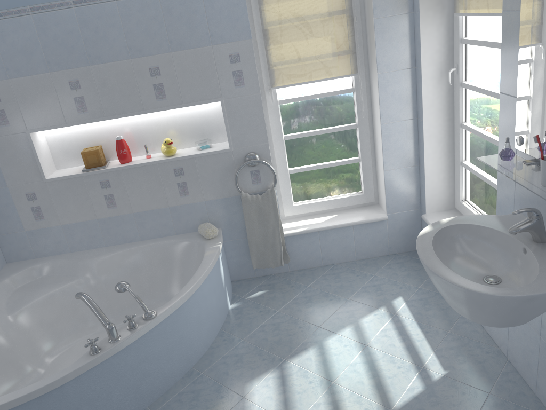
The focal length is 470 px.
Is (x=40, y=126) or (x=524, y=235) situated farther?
(x=40, y=126)

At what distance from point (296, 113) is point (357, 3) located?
0.81 m

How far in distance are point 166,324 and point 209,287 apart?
1.39 ft

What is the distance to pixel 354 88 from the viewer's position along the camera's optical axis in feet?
10.7

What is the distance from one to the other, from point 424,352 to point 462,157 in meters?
1.28

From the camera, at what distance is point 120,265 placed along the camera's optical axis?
325 cm

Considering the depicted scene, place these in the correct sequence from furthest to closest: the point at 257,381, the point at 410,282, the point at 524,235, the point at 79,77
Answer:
the point at 410,282 > the point at 79,77 > the point at 257,381 > the point at 524,235

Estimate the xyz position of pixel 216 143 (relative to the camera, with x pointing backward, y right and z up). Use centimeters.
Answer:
(-333, -40, 43)

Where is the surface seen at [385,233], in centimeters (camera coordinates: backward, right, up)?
(-348, 82, -21)

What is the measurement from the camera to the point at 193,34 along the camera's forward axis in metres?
2.88

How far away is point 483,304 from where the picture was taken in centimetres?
161

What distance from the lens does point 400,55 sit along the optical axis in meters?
3.01

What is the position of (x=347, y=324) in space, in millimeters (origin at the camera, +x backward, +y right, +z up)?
(-2865, 451, -725)

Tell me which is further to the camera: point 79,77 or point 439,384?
point 79,77

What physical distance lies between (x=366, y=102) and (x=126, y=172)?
5.63 ft

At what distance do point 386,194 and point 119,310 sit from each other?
6.63ft

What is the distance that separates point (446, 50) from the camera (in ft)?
9.59

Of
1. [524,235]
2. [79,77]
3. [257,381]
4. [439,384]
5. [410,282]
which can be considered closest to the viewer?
[524,235]

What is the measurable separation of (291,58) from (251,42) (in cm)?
33

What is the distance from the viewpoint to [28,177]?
3148mm

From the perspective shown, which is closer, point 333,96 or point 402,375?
point 402,375

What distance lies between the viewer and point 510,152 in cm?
189

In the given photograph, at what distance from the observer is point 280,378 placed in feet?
8.33
